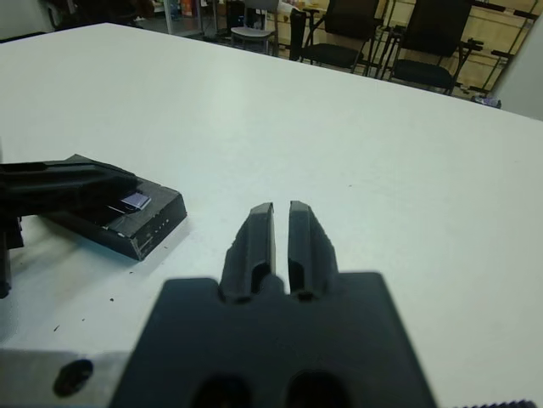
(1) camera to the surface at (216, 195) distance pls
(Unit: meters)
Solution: 0.240 meters
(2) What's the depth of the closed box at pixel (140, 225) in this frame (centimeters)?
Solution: 17.4 centimeters
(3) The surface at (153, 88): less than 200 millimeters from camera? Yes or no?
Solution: no
